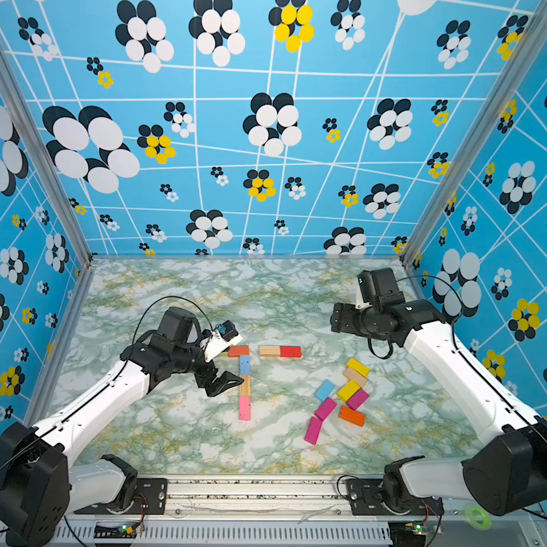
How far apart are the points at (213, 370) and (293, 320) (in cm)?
44.8
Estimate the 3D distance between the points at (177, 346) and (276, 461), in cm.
38.8
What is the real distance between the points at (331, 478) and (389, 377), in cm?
31.7
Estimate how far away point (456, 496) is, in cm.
52.3
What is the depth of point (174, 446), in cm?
82.5
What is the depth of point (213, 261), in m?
1.227
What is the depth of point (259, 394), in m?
0.908
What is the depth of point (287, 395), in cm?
90.6
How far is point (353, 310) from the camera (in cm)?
74.2
